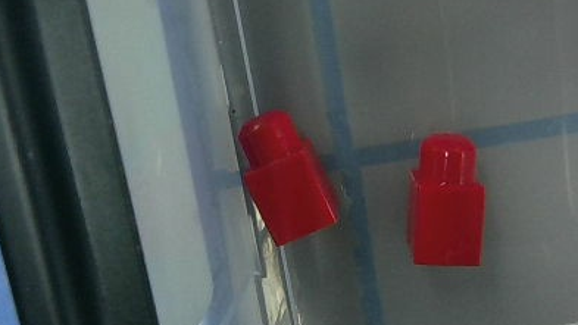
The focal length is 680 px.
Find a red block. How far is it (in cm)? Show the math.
Location: (446, 206)
Edge pixels: (442, 266), (452, 134)
Apparent span = sqrt((452 - 442)**2 + (266 - 134)**2) = 132 px
Physical span ~ 6.1 cm
Depth = focal length * physical span / apparent span = 680 * 6.1 / 132 = 31.4 cm
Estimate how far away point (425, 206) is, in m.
0.305
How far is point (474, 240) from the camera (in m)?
0.307
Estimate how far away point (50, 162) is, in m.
0.166
